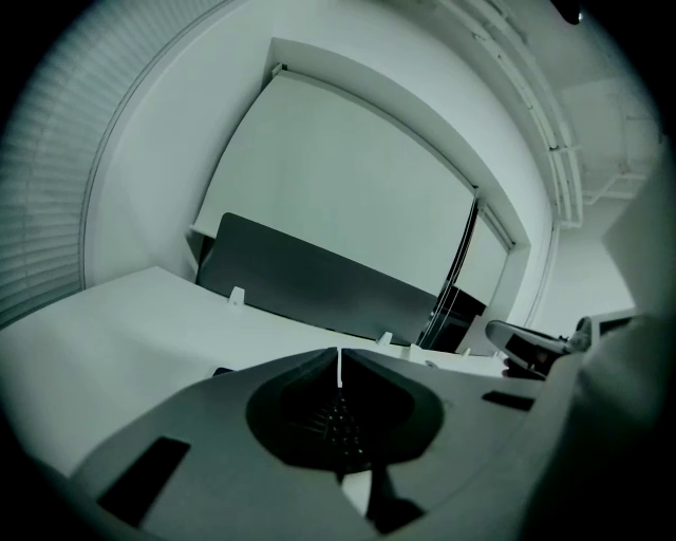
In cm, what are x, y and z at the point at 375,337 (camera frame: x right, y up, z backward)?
(14.4, -25.1, -55.2)

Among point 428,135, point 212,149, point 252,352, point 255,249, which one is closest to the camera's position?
point 252,352

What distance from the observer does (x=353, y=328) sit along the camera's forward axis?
0.52m

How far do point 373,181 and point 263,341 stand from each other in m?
0.69

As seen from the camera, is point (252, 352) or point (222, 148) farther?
point (222, 148)

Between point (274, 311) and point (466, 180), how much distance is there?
119.3 centimetres

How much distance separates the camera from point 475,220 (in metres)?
0.85

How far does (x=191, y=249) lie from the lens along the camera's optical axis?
60.1 centimetres

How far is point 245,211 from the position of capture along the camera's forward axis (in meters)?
0.53

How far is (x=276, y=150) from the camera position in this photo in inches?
19.88

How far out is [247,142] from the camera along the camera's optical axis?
0.47 meters

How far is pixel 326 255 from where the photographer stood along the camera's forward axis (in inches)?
17.57

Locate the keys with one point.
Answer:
(338, 428)

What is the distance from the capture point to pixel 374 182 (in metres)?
0.61

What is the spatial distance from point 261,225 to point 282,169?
0.29 meters

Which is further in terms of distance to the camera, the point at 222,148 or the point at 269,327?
the point at 222,148

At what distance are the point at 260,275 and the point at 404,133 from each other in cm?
87.0

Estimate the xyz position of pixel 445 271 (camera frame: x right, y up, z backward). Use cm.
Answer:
(61.3, -0.8, -79.6)
